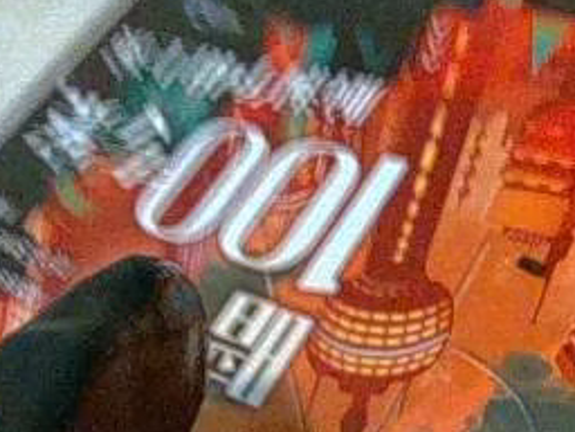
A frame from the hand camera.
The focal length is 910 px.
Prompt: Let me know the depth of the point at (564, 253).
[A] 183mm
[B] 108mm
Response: B

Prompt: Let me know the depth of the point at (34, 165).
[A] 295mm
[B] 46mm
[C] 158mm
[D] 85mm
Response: C

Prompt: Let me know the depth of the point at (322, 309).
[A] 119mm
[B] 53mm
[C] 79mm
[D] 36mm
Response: A

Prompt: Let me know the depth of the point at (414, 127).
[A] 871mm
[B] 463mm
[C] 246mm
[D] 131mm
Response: D

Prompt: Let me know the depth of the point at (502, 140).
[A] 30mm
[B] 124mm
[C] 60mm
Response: B

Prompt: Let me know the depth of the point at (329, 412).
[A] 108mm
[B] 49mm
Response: A

